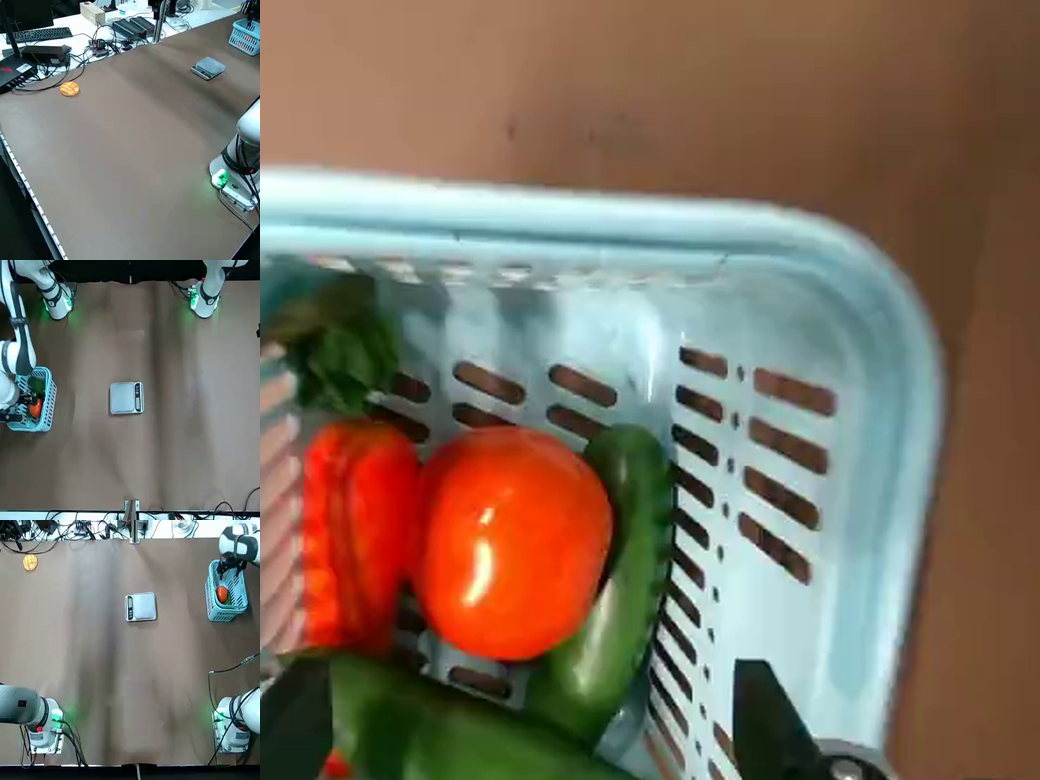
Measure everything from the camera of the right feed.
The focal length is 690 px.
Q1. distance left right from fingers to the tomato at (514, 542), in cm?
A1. left: 1.3 cm

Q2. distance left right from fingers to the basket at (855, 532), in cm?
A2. right: 8.3 cm

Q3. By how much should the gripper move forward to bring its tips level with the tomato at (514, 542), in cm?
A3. 8.6 cm

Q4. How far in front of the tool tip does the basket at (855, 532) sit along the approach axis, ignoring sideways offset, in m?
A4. 0.029 m

